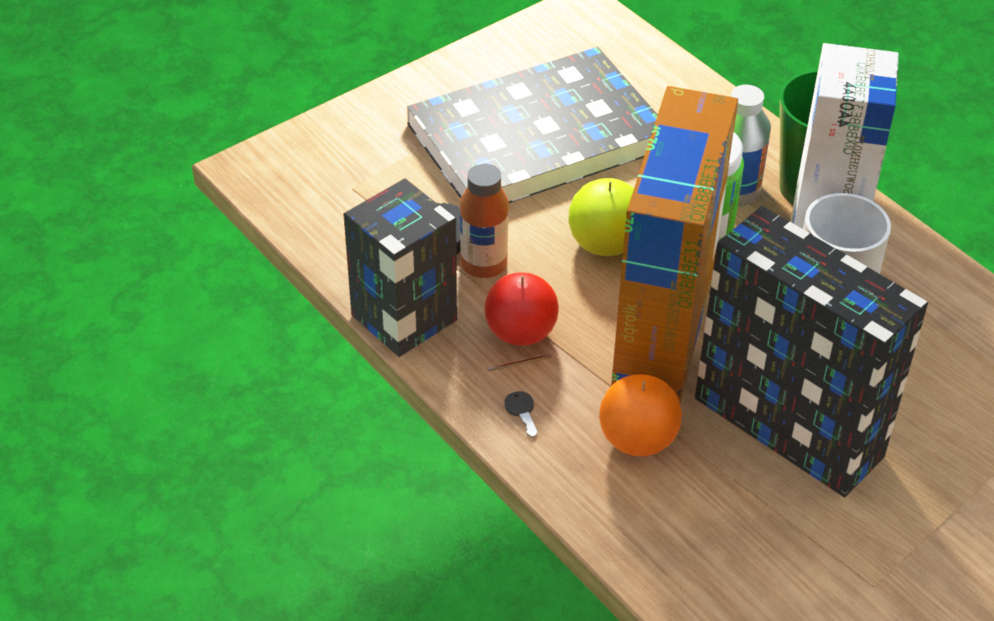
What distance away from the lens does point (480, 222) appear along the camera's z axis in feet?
4.909

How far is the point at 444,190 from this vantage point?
162.9 cm

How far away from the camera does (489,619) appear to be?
80.41 inches

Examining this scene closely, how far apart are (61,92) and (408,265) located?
4.904ft

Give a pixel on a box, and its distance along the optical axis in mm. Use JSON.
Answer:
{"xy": [806, 348], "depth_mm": 1306}

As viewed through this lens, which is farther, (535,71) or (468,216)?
(535,71)

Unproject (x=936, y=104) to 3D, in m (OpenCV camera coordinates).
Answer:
(0.714, -0.335, 2.726)

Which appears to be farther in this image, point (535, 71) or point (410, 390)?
point (535, 71)

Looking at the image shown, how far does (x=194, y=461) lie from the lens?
220.6cm

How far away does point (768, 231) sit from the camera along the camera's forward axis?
132.0 cm

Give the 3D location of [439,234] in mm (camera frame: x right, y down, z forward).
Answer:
(-48, -64, 1416)

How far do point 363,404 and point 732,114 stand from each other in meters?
1.017

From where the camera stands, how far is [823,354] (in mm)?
1295

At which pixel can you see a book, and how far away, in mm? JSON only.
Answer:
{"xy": [537, 125], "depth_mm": 1659}

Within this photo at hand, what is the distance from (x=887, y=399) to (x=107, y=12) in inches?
75.78

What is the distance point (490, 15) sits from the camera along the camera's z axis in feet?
9.445

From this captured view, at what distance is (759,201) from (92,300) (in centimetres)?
114.7

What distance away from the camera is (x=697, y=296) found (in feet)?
4.542
